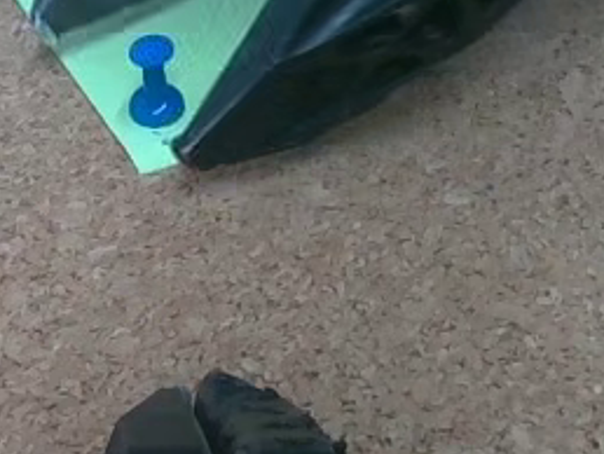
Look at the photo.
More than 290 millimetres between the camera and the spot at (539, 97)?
no
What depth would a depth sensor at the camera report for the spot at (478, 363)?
Somewhere near 115 millimetres.
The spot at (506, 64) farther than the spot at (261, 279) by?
Roughly 37 millimetres.
